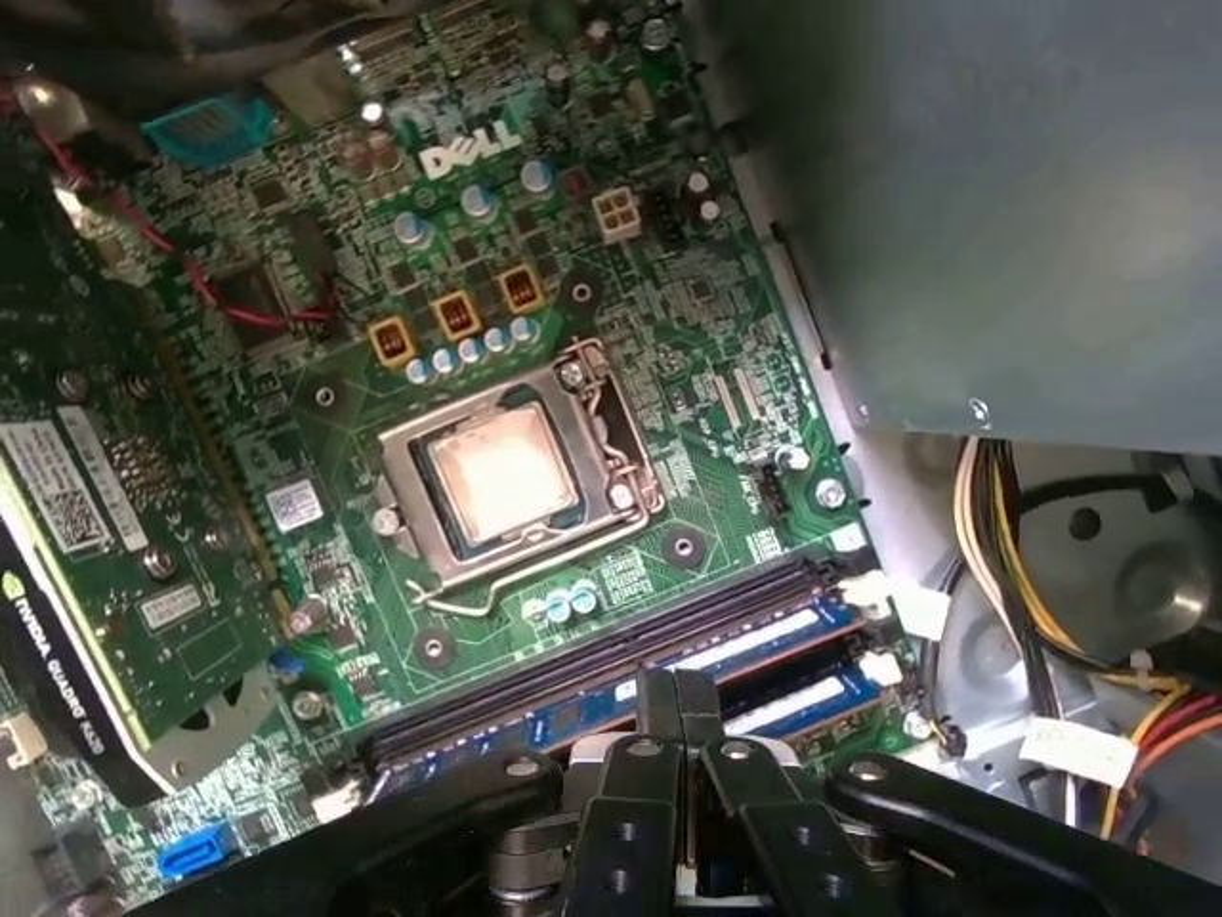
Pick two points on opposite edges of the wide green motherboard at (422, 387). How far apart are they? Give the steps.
Physical span ≈ 17.5 cm
Edges: (37, 530), (764, 262)
Span in the image = √((764 − 37)² + (530 − 262)²) = 775 px
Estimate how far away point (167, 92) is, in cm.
14.5
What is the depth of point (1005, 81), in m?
0.101
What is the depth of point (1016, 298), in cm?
11.8
